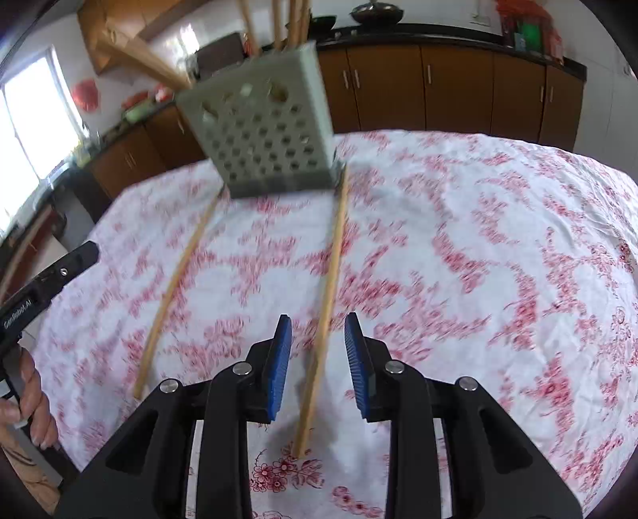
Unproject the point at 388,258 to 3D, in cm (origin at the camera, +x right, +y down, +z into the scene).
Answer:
(5.0, -0.1, 17.2)

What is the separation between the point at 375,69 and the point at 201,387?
4.467ft

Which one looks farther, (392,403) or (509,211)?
(509,211)

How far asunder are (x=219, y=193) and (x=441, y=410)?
313mm

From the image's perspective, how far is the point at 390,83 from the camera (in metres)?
0.986

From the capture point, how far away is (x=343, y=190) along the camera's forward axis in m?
0.231

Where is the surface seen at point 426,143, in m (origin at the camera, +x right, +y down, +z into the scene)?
(0.136, -0.145, 0.265)

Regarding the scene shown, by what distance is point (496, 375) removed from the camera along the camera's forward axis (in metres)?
0.102

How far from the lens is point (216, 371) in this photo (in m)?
0.143

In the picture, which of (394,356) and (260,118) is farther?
(260,118)

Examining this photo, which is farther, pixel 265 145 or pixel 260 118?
pixel 265 145

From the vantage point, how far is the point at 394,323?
140 millimetres

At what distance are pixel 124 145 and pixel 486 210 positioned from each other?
1956mm

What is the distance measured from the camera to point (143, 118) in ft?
4.115

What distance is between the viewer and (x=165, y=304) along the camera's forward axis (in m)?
0.190

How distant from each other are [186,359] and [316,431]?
108mm

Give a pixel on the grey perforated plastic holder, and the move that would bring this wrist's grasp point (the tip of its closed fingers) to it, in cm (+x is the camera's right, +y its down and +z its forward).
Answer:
(259, 132), offset (-5.4, -15.1, 6.8)

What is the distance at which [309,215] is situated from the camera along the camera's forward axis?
0.221 metres
